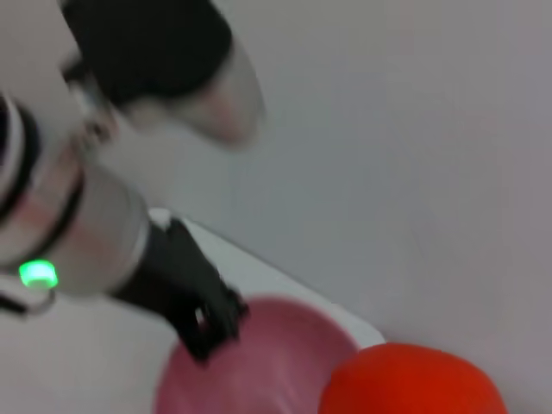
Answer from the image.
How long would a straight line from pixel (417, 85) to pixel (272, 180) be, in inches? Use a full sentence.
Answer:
The Euclidean distance from pixel (417, 85) to pixel (272, 180) measures 8.5 in.
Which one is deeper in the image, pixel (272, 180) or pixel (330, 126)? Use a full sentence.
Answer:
Between pixel (330, 126) and pixel (272, 180), the more distant from the lens is pixel (272, 180).
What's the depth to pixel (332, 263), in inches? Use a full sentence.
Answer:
The distance between the lens and pixel (332, 263) is 22.9 in.
